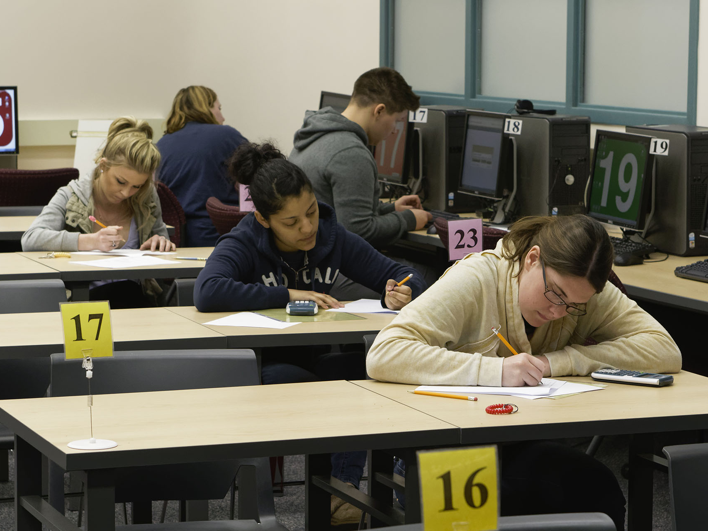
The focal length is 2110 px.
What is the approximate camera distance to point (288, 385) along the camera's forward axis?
14.6ft

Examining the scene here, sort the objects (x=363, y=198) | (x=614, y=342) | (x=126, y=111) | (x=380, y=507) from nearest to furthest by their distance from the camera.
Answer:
(x=380, y=507)
(x=614, y=342)
(x=363, y=198)
(x=126, y=111)

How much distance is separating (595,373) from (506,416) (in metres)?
0.74

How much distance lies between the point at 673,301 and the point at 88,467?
11.0ft

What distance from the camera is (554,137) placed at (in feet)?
28.5

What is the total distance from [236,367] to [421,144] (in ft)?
19.3

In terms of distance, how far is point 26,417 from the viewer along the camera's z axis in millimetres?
3816

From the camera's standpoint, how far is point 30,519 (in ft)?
12.7

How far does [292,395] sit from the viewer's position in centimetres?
426

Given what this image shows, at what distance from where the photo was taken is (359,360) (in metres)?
6.10

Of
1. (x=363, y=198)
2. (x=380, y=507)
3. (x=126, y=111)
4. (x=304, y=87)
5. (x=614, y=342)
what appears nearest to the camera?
(x=380, y=507)

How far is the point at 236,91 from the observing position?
15.2 metres

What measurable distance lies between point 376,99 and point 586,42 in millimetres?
1826

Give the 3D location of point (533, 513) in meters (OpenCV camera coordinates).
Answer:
(0.37, 0.51, 4.35)

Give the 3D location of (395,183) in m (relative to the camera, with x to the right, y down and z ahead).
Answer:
(0.21, -0.41, 10.51)

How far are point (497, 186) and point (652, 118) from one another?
740mm

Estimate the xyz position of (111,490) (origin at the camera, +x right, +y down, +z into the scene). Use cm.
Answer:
(-40, 37, 346)

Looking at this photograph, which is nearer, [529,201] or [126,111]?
[529,201]

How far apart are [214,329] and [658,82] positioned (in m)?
4.23

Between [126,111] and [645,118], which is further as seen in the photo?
[126,111]

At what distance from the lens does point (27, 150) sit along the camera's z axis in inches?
600

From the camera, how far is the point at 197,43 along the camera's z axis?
15921mm
